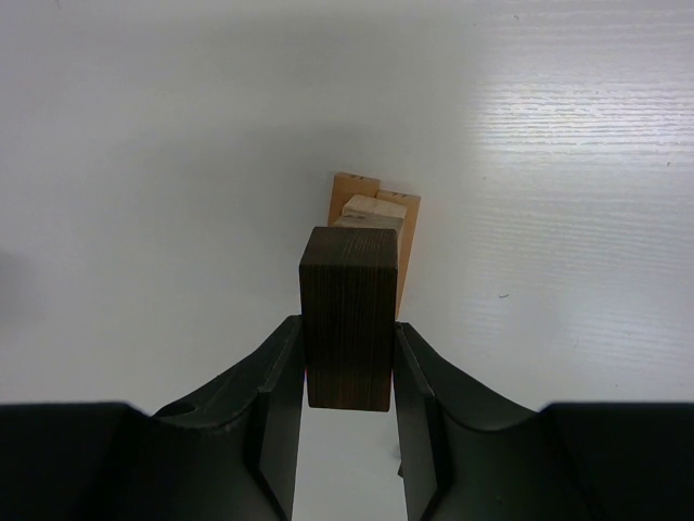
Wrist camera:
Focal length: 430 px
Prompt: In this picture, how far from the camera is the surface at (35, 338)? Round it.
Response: Approximately 35 cm.

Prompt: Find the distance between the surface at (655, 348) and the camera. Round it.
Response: About 25 cm from the camera.

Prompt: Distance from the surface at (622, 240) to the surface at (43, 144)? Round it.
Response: My estimate is 37 cm.

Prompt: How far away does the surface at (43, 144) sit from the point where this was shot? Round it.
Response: I'd say 28 cm.

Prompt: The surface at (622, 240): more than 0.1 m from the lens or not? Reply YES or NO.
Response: YES.

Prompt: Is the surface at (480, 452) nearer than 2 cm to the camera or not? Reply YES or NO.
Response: NO.

